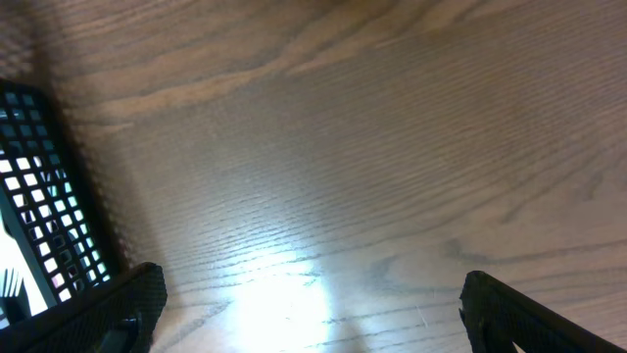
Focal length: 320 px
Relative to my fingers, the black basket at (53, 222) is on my left.
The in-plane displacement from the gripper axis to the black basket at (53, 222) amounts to 19.1 cm to the left and 5.7 cm down.
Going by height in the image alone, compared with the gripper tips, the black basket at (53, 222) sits higher.
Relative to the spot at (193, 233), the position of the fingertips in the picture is lower.
